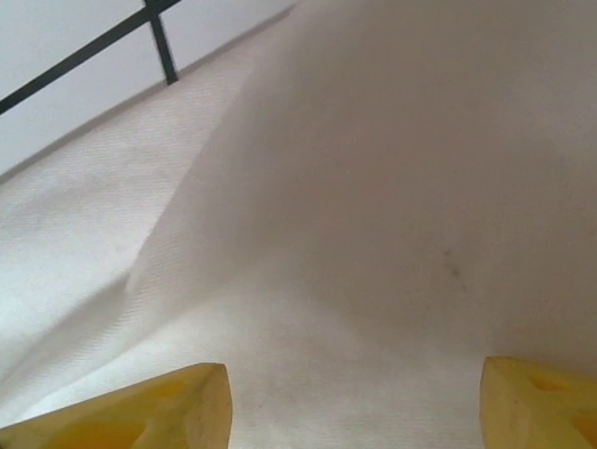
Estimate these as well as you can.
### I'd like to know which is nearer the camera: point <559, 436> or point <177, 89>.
point <559, 436>

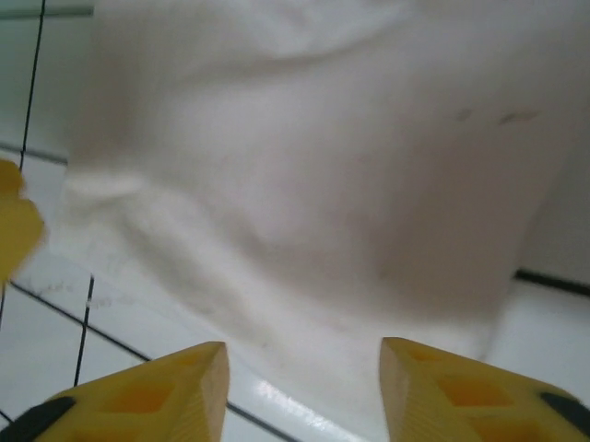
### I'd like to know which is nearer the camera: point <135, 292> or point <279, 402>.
point <279, 402>

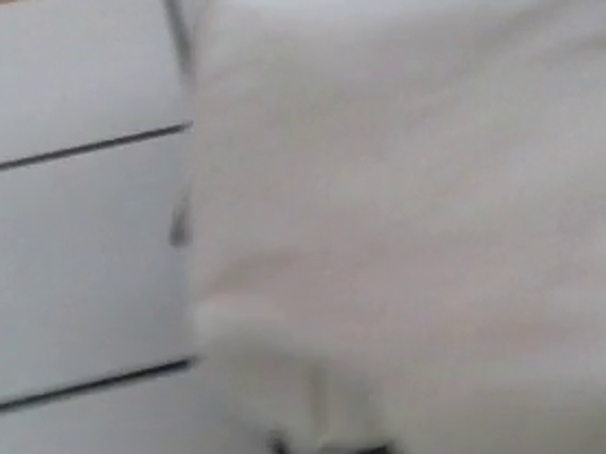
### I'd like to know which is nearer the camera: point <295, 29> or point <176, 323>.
point <295, 29>

